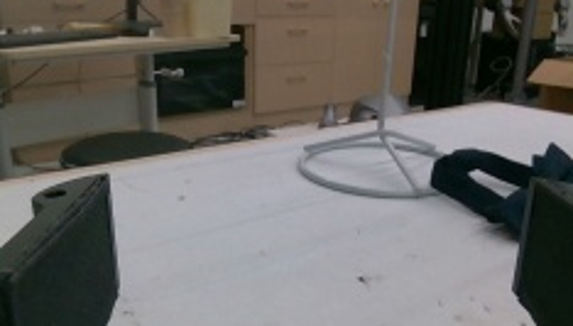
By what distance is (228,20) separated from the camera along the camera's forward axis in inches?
68.87

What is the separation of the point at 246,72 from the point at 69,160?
146.6cm

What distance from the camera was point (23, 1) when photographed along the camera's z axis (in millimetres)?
2268

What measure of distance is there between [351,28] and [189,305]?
9.396 ft

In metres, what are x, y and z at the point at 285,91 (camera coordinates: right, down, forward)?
(-0.011, -0.363, 2.752)

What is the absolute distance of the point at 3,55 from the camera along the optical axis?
1273 mm

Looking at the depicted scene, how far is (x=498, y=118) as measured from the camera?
627mm

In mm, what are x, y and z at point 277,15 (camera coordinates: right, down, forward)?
(-46, -718, 2630)

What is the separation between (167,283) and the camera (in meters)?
0.263

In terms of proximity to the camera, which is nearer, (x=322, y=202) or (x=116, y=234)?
(x=116, y=234)

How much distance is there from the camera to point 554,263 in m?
0.083

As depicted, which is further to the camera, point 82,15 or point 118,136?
point 82,15

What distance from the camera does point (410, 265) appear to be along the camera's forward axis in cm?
28.7

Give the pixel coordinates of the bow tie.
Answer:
(510, 182)

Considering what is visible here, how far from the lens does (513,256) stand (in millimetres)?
299

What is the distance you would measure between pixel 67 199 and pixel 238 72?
8.177ft

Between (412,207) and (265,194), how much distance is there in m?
0.103

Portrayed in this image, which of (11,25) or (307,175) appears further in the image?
(11,25)
